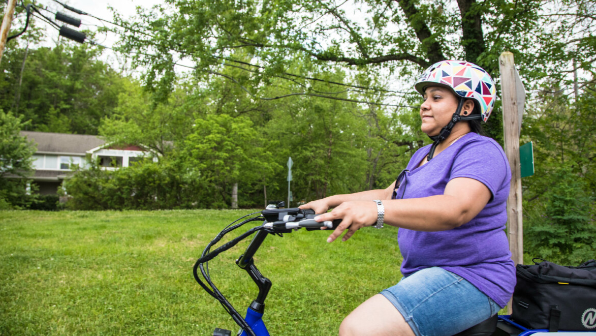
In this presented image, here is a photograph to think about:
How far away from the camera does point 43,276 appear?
6.34 metres

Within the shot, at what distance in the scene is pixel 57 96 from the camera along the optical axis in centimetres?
5185

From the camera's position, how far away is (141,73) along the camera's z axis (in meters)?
15.7

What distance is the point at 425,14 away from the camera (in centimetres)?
1045

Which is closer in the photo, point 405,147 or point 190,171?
point 405,147

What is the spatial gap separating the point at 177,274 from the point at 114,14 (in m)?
11.0

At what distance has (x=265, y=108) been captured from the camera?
107ft

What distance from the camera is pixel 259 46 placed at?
534 inches

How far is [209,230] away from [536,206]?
8.34m

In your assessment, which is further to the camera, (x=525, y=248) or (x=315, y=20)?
(x=315, y=20)

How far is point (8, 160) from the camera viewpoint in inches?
1070

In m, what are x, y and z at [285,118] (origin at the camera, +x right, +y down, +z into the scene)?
(-0.87, -3.54, 29.51)

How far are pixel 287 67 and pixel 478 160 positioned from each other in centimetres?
1174

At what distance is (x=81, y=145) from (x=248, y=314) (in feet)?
160

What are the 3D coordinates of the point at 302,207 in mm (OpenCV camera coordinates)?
(22, 179, 1874)

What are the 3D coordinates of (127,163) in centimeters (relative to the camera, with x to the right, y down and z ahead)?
(-1792, -43, 4355)

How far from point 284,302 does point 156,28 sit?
11.6 m

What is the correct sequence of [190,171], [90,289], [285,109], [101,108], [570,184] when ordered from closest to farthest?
[90,289]
[570,184]
[190,171]
[285,109]
[101,108]

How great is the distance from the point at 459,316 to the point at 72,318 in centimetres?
448

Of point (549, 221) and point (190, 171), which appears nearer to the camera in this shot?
point (549, 221)

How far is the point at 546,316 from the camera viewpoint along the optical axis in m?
1.87

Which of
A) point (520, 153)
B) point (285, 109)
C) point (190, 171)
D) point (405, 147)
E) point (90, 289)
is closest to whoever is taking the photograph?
point (520, 153)

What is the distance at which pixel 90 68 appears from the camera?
54.1 meters
